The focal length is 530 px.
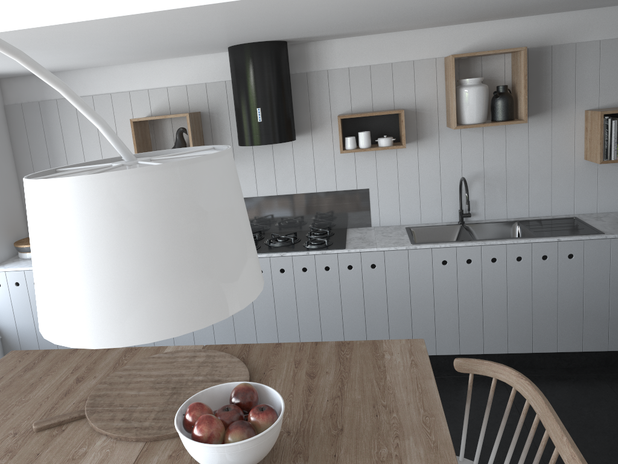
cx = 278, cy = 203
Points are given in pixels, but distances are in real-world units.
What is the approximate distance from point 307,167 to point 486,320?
1.64 m

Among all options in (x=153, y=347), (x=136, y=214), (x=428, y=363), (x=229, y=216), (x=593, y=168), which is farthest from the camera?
(x=593, y=168)

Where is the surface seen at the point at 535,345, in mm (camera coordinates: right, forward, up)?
(1682, 3486, -927)

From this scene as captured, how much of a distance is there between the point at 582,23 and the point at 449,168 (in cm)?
127

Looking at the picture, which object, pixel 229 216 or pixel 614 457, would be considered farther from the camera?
pixel 614 457

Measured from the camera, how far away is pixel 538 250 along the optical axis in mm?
3361

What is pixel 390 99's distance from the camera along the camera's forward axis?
3849 mm

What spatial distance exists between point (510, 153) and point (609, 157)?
600 millimetres

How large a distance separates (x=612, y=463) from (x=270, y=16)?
8.97 ft

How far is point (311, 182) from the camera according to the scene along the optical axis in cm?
406

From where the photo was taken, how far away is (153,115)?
4.12m

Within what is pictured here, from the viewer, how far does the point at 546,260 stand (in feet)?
11.0

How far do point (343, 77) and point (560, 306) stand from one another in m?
2.12

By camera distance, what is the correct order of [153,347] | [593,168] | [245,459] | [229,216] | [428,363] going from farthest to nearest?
1. [593,168]
2. [153,347]
3. [428,363]
4. [245,459]
5. [229,216]

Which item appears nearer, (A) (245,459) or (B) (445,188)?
(A) (245,459)

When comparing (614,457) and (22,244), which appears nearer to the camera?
(614,457)

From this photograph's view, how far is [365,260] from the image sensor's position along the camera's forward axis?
3533 mm

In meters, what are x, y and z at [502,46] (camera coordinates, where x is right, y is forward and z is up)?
(1.54, 3.68, 1.08)

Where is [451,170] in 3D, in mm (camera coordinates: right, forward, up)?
(1265, 3890, 243)

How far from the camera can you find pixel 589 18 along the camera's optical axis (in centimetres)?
357

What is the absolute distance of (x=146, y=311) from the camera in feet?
2.90

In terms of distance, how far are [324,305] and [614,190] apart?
2198mm

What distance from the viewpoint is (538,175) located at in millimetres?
3811
